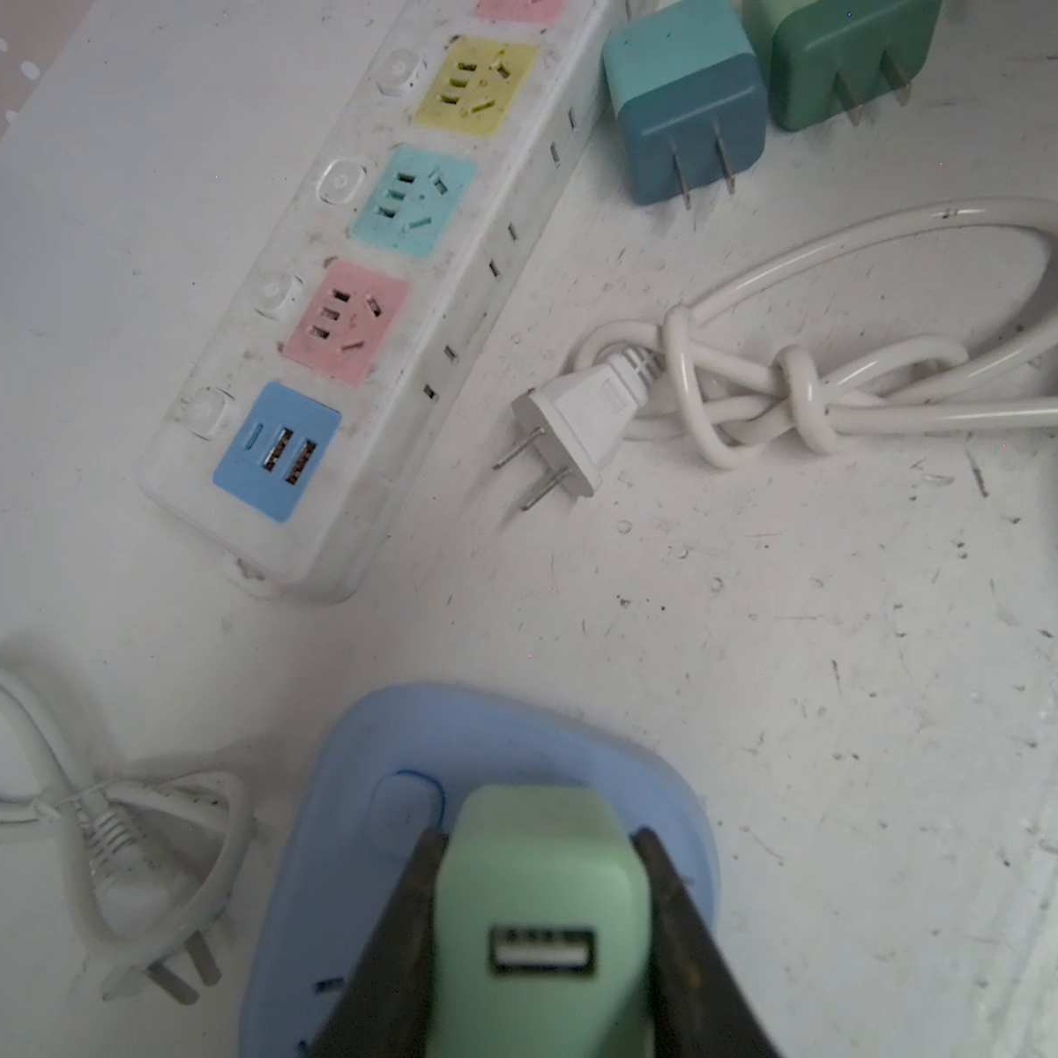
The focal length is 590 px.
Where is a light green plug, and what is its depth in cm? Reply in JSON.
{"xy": [543, 894], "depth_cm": 6.9}
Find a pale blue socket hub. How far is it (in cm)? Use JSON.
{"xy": [420, 189], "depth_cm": 18.7}
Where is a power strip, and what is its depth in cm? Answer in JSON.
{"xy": [296, 435], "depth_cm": 17.6}
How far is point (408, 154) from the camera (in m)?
0.19
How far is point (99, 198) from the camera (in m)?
0.29
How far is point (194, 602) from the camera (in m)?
0.21
